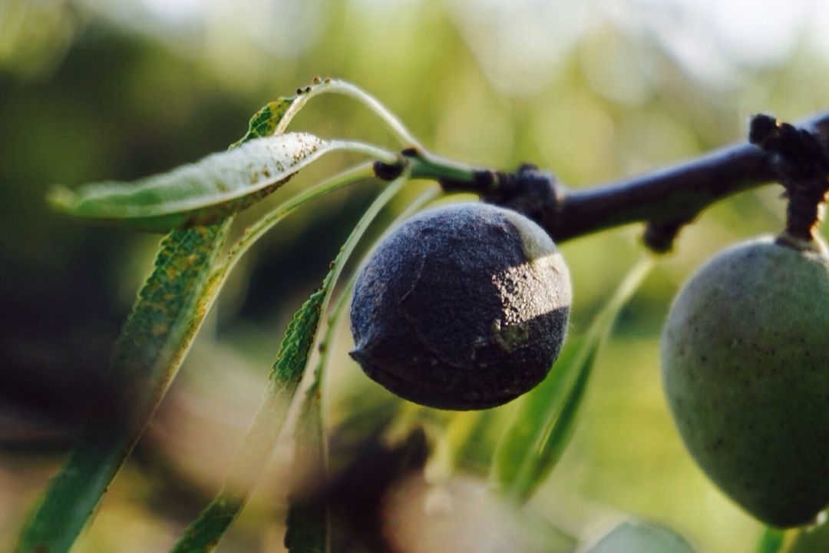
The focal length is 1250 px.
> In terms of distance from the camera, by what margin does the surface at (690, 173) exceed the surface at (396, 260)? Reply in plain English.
Estimated 4.3 cm.
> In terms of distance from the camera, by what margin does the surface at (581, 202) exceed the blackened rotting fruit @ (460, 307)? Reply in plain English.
Estimated 4.4 cm.
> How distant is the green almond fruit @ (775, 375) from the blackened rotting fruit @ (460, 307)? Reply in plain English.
About 5.4 cm, straight-line.
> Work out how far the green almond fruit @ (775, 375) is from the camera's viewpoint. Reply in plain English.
That's 17.5 cm.
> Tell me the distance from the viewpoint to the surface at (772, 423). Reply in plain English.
Somewhere near 17.6 cm.
